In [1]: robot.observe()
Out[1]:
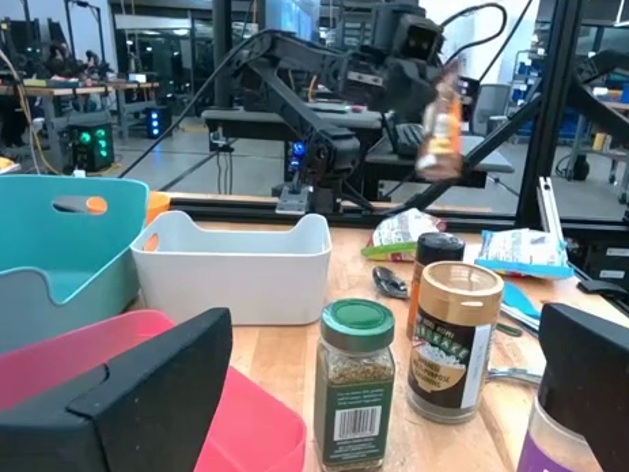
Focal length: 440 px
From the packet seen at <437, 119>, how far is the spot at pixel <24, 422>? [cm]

51.4 cm

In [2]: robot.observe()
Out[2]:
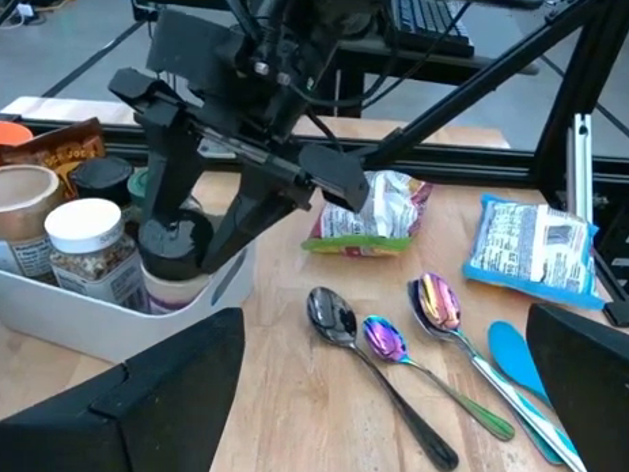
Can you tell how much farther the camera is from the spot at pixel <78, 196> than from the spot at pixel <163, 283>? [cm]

5.4 cm

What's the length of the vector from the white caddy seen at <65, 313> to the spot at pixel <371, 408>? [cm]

22.0 cm

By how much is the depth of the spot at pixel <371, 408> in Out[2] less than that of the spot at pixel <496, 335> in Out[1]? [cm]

12.7 cm

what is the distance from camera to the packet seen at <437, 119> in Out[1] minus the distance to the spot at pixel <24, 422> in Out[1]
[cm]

45.2 cm

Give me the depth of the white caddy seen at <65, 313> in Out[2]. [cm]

30.5 cm

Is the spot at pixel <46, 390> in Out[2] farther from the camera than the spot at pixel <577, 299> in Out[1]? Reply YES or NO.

NO

